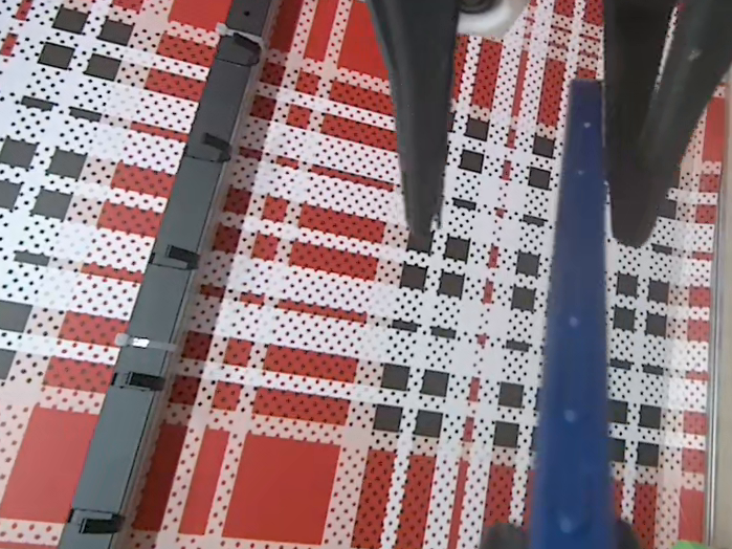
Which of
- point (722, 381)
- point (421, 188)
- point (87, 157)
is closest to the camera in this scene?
point (421, 188)

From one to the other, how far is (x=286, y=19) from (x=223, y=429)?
1.069ft

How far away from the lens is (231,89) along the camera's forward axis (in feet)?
1.99

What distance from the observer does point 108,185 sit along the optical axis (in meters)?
0.63

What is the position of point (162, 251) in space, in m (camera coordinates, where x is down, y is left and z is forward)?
(-0.020, 0.139, 0.581)

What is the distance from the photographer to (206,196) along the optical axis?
594mm

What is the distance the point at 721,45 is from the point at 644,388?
1.838ft

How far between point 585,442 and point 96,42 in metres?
0.65

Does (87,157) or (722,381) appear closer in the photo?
(722,381)

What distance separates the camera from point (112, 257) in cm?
62.0

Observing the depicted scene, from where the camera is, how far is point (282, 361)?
2.027 ft

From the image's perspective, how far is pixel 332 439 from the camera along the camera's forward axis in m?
0.61

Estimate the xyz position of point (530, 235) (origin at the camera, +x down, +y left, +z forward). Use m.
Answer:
(-0.033, -0.153, 0.650)

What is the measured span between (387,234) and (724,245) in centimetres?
30.7

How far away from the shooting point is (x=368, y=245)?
0.64 meters

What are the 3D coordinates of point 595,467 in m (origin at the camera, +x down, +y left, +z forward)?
(0.019, -0.024, 0.075)

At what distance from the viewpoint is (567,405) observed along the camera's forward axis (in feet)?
0.27

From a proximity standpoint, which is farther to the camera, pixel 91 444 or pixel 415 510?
pixel 415 510

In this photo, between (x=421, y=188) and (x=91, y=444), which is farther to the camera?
(x=91, y=444)

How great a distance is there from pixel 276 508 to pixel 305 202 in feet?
0.73

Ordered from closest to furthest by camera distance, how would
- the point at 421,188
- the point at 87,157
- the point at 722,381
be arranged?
the point at 421,188
the point at 722,381
the point at 87,157

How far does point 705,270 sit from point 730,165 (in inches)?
4.28

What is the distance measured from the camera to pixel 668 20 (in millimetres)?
159
